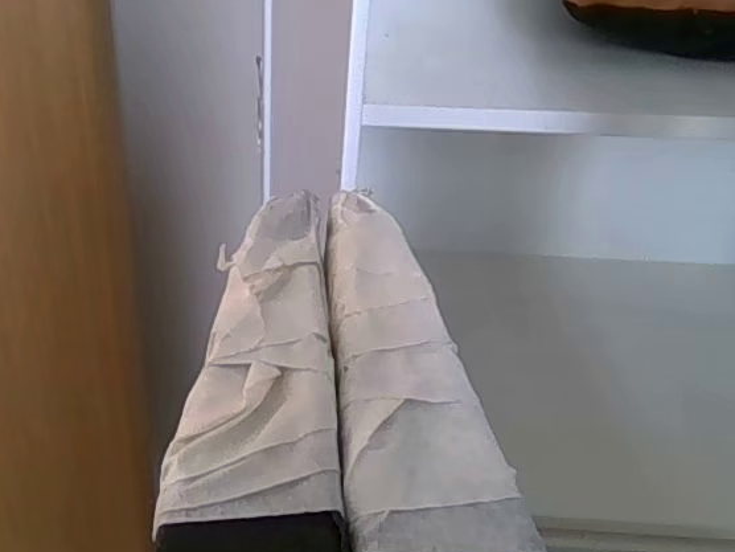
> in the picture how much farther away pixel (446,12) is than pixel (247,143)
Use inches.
11.0in
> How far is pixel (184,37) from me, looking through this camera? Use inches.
18.2in
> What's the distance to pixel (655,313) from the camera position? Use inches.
46.9in
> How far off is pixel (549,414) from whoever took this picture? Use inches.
40.4in
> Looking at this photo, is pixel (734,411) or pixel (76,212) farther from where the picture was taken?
pixel (734,411)
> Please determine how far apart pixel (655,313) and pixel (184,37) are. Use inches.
34.8in
